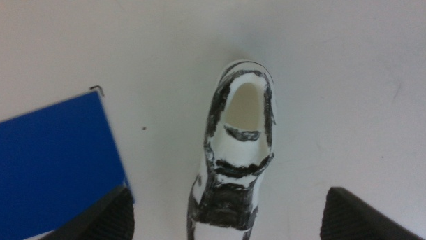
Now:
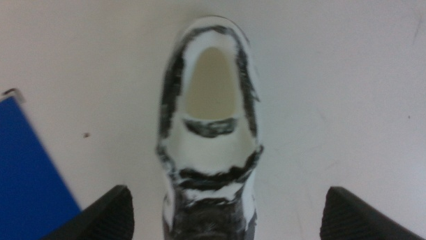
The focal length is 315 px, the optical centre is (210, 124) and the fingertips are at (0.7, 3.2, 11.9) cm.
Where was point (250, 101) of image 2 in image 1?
[269, 123]
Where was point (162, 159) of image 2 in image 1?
[207, 150]
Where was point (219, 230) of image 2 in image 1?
[233, 209]
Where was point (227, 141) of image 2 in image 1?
[251, 146]
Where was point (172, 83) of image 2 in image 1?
[220, 102]
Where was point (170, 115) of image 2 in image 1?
[216, 123]
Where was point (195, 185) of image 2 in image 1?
[224, 172]
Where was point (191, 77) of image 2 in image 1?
[232, 100]
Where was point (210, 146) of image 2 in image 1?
[240, 147]
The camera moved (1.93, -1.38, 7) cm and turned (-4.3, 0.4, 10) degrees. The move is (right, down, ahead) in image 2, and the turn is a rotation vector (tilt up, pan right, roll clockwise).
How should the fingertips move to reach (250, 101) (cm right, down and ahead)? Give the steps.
In image 1: (269, 123)
Lens distortion: small
With the camera's turn undone = (269, 123) rotated by (4.3, -0.4, -10) degrees = (264, 89)
Parallax in x = 264 - 250 = 14 px
Pixels from centre = 264 - 210 = 54 px
Depth = (focal length * move right - pixels from centre * move ahead) / parallax = (315 * 1.93 - 54 * 7) / 14 = (607.95 - 378) / 14 = 229.95 / 14 = 16.4 cm
Right of the camera = (x - centre x) * depth / focal length = (250 - 210) * 16.4 / 315 = 2.1 cm
Down from the camera = (y - centre y) * depth / focal length = (101 - 124) * 16.4 / 315 = -1.2 cm
From the fingertips = (right, down, depth) - fingertips = (2.1, -1.2, 16.4) - (0.7, 3.2, 11.9) = (1.4, -4.4, 4.5) cm
Between the fingers? no
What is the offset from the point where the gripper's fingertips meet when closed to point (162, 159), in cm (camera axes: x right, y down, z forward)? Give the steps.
In image 1: (207, 150)
Lens distortion: small
With the camera's turn undone = (207, 150) rotated by (4.3, -0.4, -10) degrees = (207, 127)
Parallax in x = 207 - 162 = 45 px
Pixels from centre = 207 - 210 = -3 px
Depth = (focal length * move right - pixels from centre * move ahead) / parallax = (315 * 1.93 - (-3) * 7) / 45 = (607.95 - (-21)) / 45 = 628.95 / 45 = 14.0 cm
Right of the camera = (x - centre x) * depth / focal length = (162 - 210) * 14.0 / 315 = -2.1 cm
Down from the camera = (y - centre y) * depth / focal length = (159 - 124) * 14.0 / 315 = 1.6 cm
From the fingertips = (right, down, depth) - fingertips = (-2.1, 1.6, 14.0) - (0.7, 3.2, 11.9) = (-2.8, -1.6, 2.1) cm
Between the fingers? no
